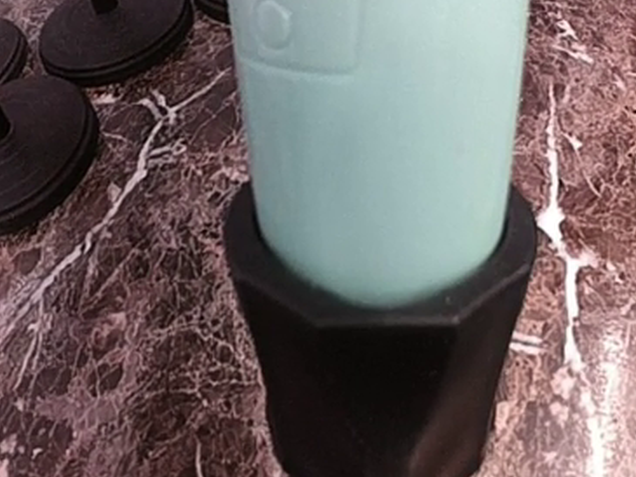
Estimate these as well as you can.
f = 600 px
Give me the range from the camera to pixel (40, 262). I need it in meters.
0.290 meters
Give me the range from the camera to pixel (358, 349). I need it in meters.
0.063 meters
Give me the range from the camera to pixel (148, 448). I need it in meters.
0.238 meters
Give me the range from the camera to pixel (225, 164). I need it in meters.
0.313 meters
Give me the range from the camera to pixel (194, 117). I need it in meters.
0.333 meters
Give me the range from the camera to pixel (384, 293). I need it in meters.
0.062 meters
